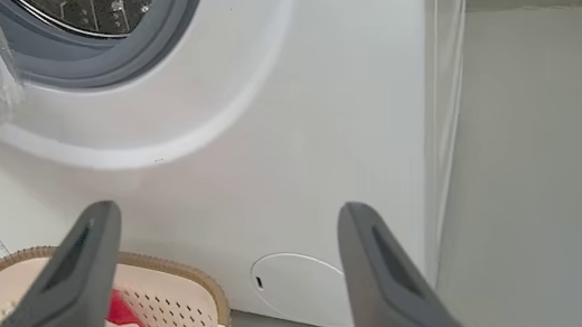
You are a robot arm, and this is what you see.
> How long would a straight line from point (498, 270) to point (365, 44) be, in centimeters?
34.9 cm.
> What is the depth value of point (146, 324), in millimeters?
524 mm.
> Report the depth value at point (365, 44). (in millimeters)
327 mm.
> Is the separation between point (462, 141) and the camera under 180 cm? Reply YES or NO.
YES.
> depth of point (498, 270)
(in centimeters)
58.2 cm.
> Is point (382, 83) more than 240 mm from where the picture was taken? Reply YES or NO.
YES.
